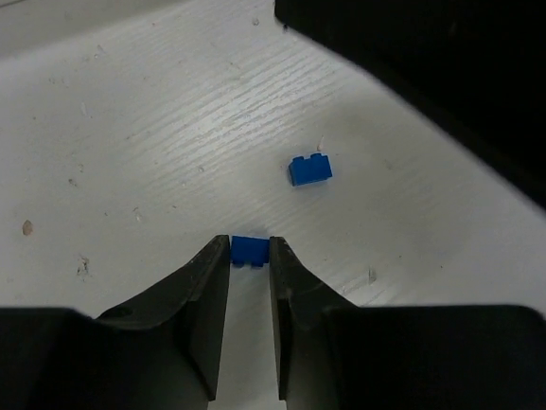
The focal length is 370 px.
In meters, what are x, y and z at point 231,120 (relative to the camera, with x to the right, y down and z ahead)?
(-0.018, -0.036, 0.159)

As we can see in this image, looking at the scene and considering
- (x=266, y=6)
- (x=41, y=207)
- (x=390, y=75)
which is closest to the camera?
(x=390, y=75)

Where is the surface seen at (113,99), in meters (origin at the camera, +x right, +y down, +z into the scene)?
(-0.066, -0.044, 0.152)

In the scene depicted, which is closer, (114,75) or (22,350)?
(22,350)

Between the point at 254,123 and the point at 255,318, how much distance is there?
0.271ft

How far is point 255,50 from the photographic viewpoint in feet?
0.54

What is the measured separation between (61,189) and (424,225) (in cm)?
15.6

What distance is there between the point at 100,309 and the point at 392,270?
0.12m

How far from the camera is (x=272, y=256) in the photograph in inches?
4.96

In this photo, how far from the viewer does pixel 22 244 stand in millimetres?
142

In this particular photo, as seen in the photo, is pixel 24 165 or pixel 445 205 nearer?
pixel 24 165

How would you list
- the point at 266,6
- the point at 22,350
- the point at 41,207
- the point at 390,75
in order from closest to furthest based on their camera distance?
1. the point at 22,350
2. the point at 390,75
3. the point at 41,207
4. the point at 266,6

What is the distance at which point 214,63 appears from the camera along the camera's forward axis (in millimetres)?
160

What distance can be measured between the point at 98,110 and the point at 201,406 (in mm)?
122

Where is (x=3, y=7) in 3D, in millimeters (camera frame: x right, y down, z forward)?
(-111, -81, 149)

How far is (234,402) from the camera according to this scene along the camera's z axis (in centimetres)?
14.9

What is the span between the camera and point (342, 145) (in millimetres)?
166

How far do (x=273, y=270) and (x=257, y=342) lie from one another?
49mm

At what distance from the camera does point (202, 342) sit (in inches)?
3.22

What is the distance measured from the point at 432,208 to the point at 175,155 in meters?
0.12

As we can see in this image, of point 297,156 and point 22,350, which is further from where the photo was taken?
point 297,156

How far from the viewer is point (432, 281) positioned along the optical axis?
0.17 m

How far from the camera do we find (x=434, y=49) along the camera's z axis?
0.214 feet
